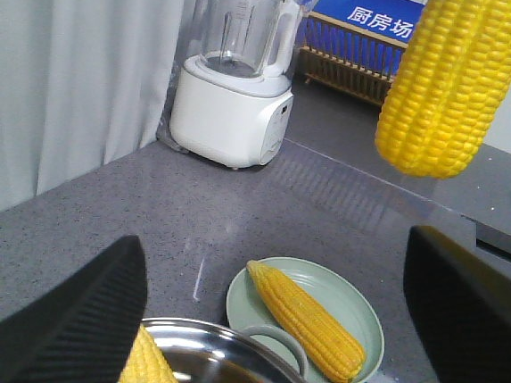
Input: How should I move, left or right, to get my gripper in line with the corn cob at [482, 12]?
Output: Right.
Input: how far forward must the claw go to be level with the corn cob at [482, 12]
Output: 6.4 centimeters.
